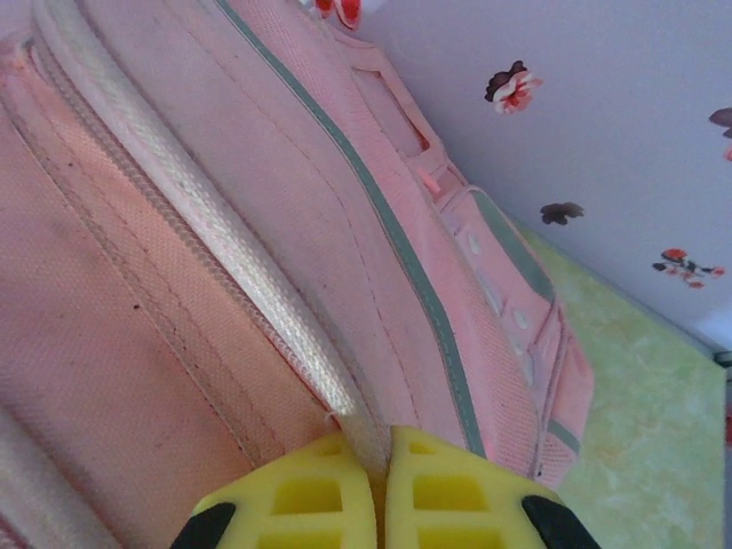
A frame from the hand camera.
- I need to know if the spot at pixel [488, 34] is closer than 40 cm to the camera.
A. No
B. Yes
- B.
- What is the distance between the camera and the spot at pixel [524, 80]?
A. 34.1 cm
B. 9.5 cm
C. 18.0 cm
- A.
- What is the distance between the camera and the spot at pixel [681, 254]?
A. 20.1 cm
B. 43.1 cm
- B.
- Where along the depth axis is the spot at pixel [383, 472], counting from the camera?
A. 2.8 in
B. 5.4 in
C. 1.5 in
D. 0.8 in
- A.
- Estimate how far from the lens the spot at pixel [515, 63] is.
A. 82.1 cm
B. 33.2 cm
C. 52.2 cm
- B.
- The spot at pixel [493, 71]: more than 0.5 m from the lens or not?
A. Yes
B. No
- B.
